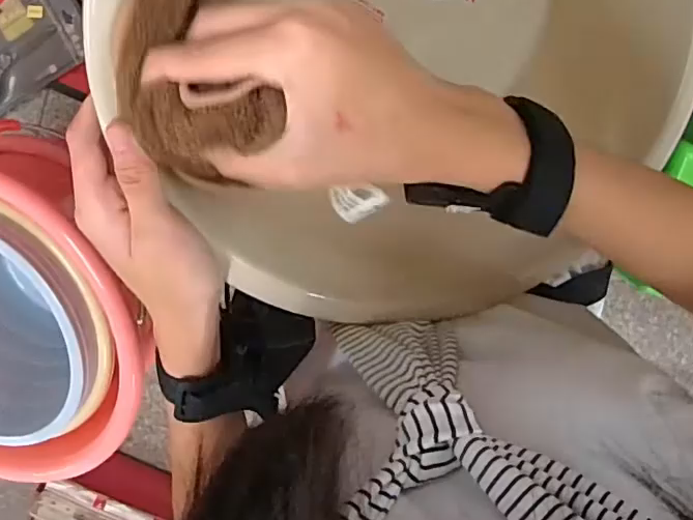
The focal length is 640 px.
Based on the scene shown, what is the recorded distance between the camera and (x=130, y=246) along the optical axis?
11.22 inches

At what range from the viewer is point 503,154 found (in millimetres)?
259

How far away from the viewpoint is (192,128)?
24.7 centimetres

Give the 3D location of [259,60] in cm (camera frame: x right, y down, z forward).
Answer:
(-3.3, -7.7, 23.5)

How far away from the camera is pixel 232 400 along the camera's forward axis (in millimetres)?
335

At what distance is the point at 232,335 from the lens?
0.370 meters

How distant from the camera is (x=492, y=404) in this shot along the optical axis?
0.268 metres

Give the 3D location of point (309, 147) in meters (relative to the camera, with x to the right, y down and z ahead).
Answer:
(-0.015, -0.046, 0.256)

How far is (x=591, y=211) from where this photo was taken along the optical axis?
26.8 centimetres

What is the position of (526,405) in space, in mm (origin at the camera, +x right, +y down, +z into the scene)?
(77, 62, 256)

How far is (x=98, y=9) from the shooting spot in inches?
9.49

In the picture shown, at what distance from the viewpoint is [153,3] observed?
250 millimetres
